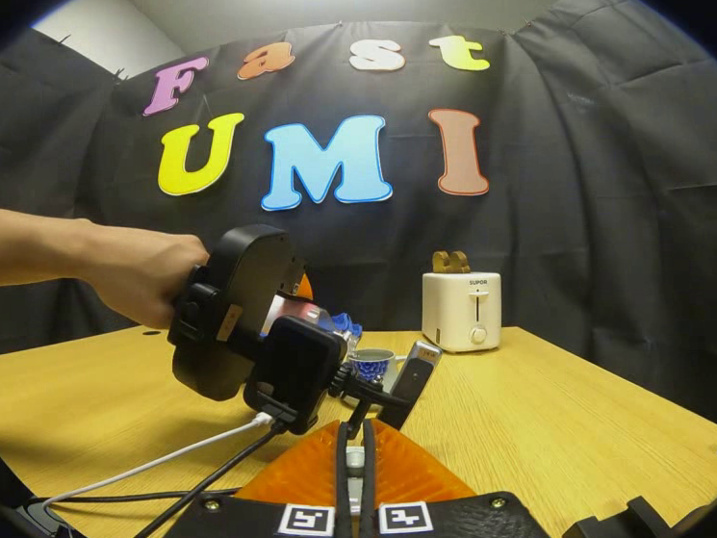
<question>How far does the camera sit from the cup near x=371, y=364 (cm)? No need to be exact. Just the number.</question>
<answer>33</answer>
<question>How far does the camera sit from the bench near x=552, y=426 (cm)? No need to be exact. Just the number.</question>
<answer>22</answer>
<question>How far does the camera sit from the toaster near x=462, y=311 (cm)? No need to be exact. Just the number.</question>
<answer>53</answer>
<question>How far does the camera sit from the spot at pixel x=504, y=254 (cm)? No need to be exact. Just the number.</question>
<answer>76</answer>
<question>How far does the camera sit from the spot at pixel x=280, y=159 (cm)? No need to be exact. Just the number.</question>
<answer>80</answer>
<question>How far does the camera sit from the spot at pixel x=300, y=170 (cm)? No need to be exact. Just the number.</question>
<answer>79</answer>
